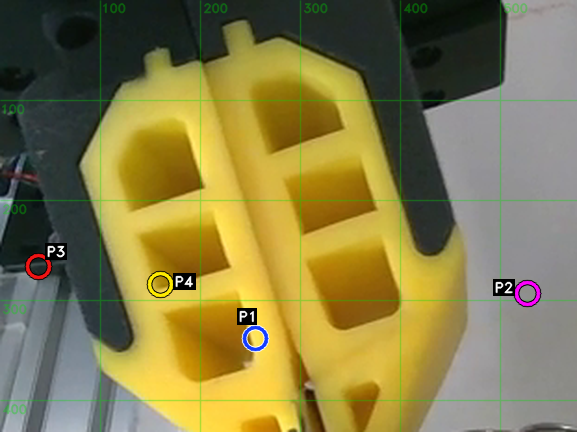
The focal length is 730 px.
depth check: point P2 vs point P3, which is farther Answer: Point P3 is more distant.
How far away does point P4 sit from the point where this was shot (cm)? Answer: Around 9.7 cm.
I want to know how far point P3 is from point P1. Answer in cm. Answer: It comes to 29.9 cm.
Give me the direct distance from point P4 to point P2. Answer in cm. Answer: About 25.0 cm apart.
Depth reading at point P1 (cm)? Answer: Maybe 9.3 cm.
